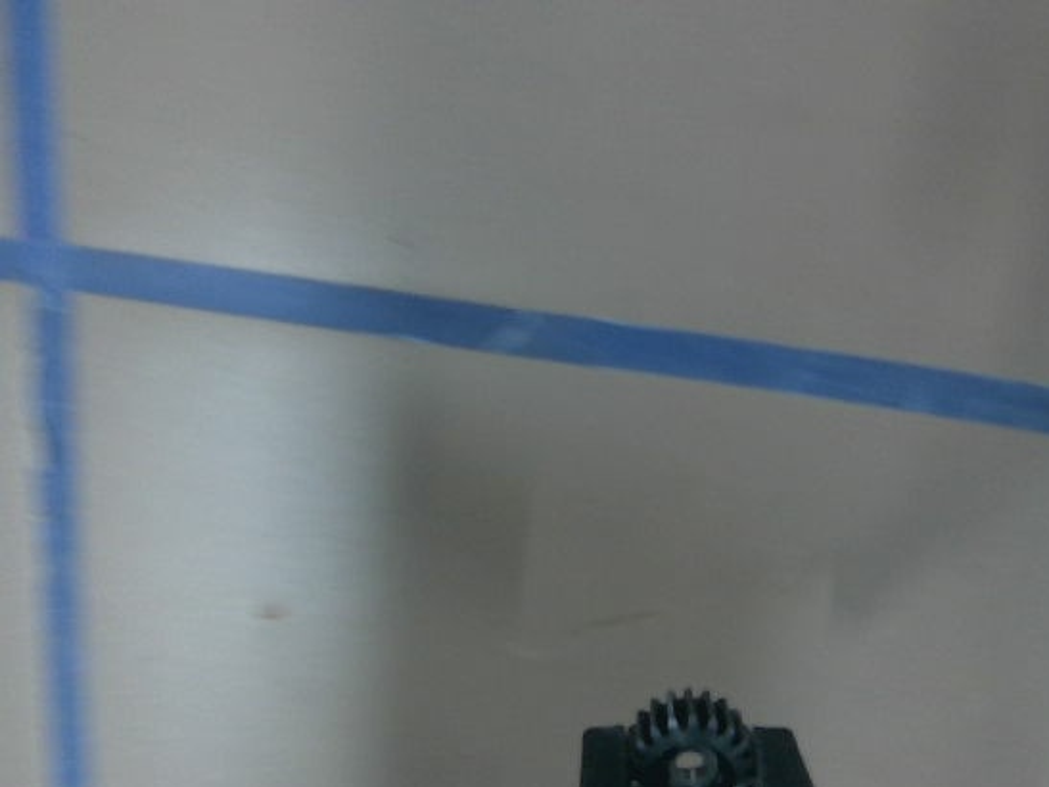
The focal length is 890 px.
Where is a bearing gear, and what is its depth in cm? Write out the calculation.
Location: (693, 743)
Opposite edges: (629, 763), (754, 763)
Span in the image = 754 − 629 = 125 px
Actual span ≈ 2.0 cm
Depth = focal length × actual span / span in the image = 890 × 2.0 / 125 = 14.2 cm
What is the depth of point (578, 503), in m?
0.199
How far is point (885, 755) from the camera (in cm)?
20.8
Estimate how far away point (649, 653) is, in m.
0.206
